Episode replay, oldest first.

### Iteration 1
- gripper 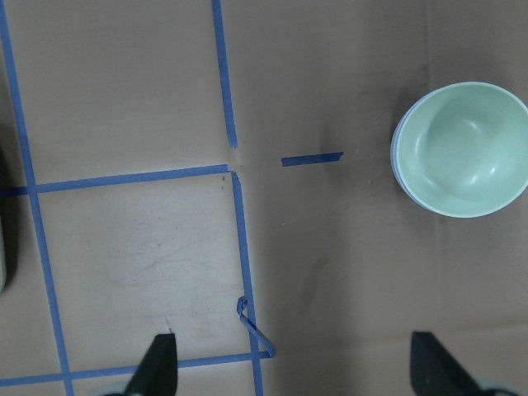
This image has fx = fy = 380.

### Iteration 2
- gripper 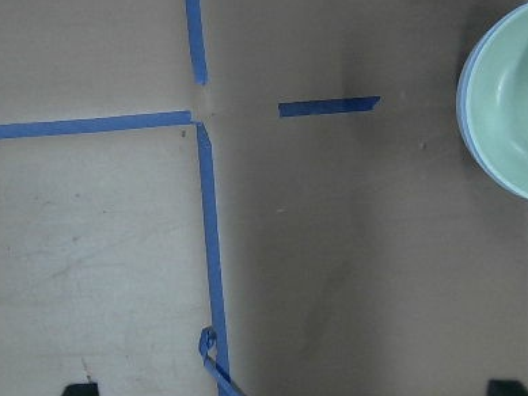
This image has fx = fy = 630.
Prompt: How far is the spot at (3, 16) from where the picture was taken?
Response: around 43.4 cm

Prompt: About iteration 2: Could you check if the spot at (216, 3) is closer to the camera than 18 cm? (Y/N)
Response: N

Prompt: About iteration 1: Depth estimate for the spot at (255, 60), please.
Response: around 43.7 cm

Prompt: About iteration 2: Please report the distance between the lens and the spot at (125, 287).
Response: around 47.6 cm

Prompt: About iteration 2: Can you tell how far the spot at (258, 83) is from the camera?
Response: around 45.1 cm

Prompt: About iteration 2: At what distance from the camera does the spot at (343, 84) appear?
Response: around 45.4 cm

